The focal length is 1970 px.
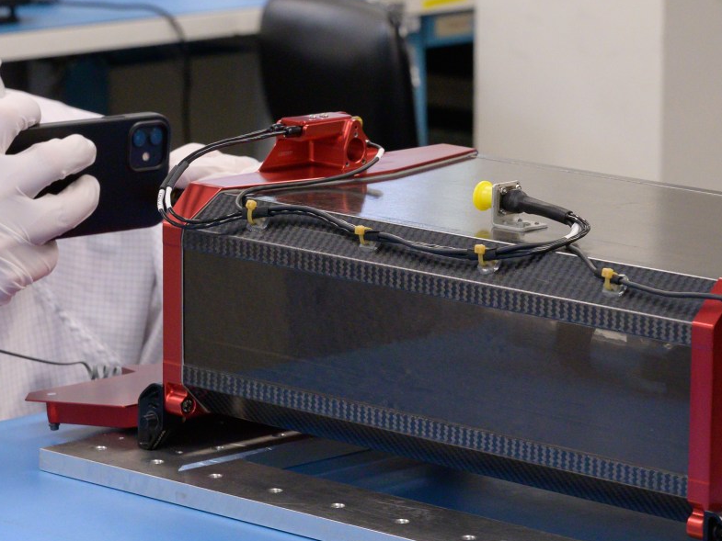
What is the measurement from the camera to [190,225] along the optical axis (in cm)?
128

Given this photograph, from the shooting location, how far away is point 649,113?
261 centimetres

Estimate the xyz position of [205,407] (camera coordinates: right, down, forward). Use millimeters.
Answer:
(-103, 91, 1304)

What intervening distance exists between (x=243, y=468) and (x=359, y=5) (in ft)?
4.69

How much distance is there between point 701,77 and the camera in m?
2.62

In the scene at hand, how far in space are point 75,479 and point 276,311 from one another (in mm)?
201

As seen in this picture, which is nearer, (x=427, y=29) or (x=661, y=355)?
(x=661, y=355)

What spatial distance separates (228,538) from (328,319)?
146 millimetres

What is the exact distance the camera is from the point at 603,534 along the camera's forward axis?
1.15 metres

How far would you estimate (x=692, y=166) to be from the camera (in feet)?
8.65

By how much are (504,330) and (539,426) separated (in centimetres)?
6

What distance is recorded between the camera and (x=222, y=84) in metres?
4.09

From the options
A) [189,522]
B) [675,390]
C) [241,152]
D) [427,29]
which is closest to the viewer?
[675,390]

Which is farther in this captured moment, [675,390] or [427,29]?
[427,29]

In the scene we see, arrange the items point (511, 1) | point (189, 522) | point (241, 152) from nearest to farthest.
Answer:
point (189, 522), point (241, 152), point (511, 1)

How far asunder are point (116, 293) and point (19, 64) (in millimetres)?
1576

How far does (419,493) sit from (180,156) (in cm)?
36

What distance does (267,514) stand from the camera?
1.21 meters

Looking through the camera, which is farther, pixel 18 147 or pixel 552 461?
pixel 18 147

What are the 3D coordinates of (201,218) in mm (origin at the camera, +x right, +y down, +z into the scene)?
(-104, -34, 1278)

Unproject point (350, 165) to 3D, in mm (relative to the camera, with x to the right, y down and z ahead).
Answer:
(-7, -71, 1327)

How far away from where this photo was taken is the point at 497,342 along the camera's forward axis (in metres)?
1.11

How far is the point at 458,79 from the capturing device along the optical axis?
376cm
